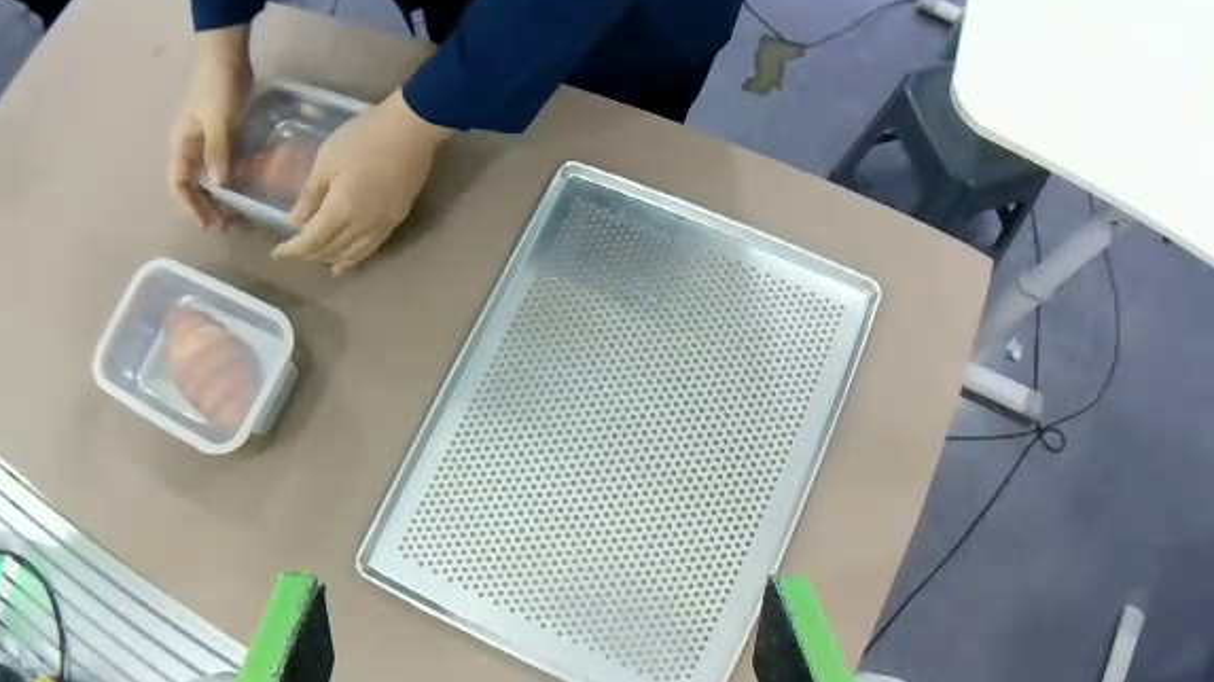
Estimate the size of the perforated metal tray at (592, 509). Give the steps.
True size: about 40.6 cm
Edges: (523, 658), (732, 222)
Size in pixels = sqrt((732 - 523)^2 + (658 - 222)^2) = 484 px
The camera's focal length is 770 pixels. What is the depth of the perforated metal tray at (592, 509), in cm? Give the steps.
Depth = focal length * true size / size in pixels = 770 * 40.6 / 484 = 64.6 cm
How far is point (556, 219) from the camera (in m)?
0.674
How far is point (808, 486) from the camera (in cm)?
57.8
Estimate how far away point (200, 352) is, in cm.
63.5
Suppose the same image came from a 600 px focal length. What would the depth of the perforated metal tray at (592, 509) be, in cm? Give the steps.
Depth = focal length * true size / size in pixels = 600 * 40.6 / 484 = 50.3 cm
